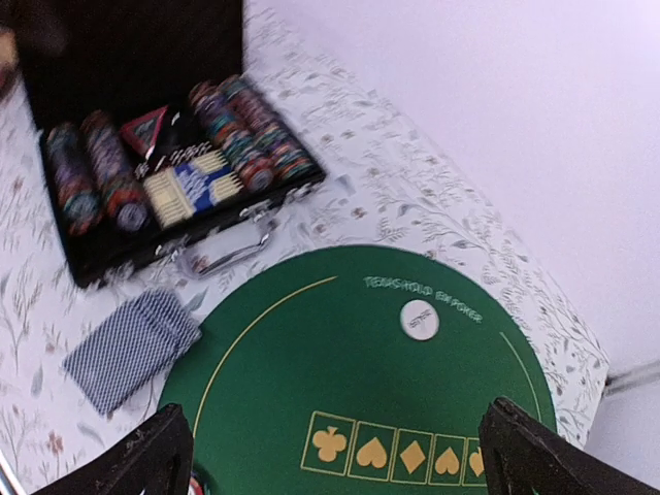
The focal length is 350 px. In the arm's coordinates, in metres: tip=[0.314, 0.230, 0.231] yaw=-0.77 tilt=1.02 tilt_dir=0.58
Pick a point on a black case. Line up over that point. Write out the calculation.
Black case: at (134, 59)
Going straight down, the gripper lands at: (252, 431)
Offset right in the image ~ -0.200 m
Offset up in the image ~ 0.367 m
Image right, in the arm's axes = (cos(yaw), sin(yaw)) = (cos(-0.77), sin(-0.77)) = (0.718, -0.696)
Image up, in the arm's axes = (-sin(yaw), cos(yaw)) = (0.696, 0.718)
Move = offset right * image right + offset up * image up = -0.200 * (0.718, -0.696) + 0.367 * (0.696, 0.718) = (0.112, 0.403) m
Target = tip + move = (0.314, 0.230) + (0.112, 0.403) = (0.426, 0.633) m
Length of the move = sqrt(0.112**2 + 0.403**2) = 0.418 m
Lined up to begin with (within 0.02 m)? 0.418 >= 0.02, so no
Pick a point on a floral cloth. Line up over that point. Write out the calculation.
Floral cloth: at (393, 191)
Going straight down, the gripper lands at: (252, 431)
Offset right in the image ~ 0.167 m
Offset up in the image ~ 0.304 m
Image right, in the arm's axes = (cos(yaw), sin(yaw)) = (cos(-0.77), sin(-0.77)) = (0.718, -0.696)
Image up, in the arm's axes = (-sin(yaw), cos(yaw)) = (0.696, 0.718)
Move = offset right * image right + offset up * image up = 0.167 * (0.718, -0.696) + 0.304 * (0.696, 0.718) = (0.331, 0.102) m
Target = tip + move = (0.314, 0.230) + (0.331, 0.102) = (0.645, 0.332) m
Length of the move = sqrt(0.331**2 + 0.102**2) = 0.346 m
Lined up to begin with (within 0.02 m)? 0.346 >= 0.02, so no
